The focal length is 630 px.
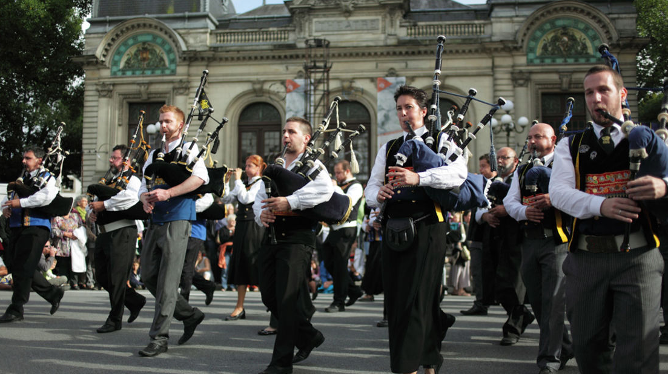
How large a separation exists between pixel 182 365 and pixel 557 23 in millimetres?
24979

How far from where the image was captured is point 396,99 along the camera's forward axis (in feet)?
16.9

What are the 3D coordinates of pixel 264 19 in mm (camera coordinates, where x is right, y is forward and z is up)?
(-3556, 32021, 8549)

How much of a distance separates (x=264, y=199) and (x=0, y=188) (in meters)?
17.9

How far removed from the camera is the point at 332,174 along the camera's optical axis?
24187mm

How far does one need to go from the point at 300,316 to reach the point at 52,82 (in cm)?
3377

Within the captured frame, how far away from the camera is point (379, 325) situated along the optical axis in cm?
827

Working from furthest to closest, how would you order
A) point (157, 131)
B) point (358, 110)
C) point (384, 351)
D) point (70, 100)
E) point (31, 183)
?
point (70, 100), point (358, 110), point (157, 131), point (31, 183), point (384, 351)

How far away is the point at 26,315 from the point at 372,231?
5.19 meters

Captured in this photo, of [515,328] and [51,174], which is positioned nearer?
[515,328]

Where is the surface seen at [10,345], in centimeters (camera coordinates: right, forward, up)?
(-331, 641, -162)

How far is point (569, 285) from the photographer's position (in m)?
3.74

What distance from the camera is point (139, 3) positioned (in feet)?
101

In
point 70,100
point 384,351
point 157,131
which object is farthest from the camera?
point 70,100

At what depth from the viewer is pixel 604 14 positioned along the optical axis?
2572cm

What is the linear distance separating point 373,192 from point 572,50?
24.2m

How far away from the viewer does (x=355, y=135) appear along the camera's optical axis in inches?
263

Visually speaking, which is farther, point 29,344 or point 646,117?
point 646,117

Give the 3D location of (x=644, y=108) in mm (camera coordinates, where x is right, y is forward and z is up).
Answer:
(15692, 31733, 3961)

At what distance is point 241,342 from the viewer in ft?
22.6

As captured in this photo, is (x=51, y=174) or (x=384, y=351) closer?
(x=384, y=351)

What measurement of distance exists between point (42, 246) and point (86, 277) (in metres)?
8.14

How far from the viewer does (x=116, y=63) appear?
29.0m
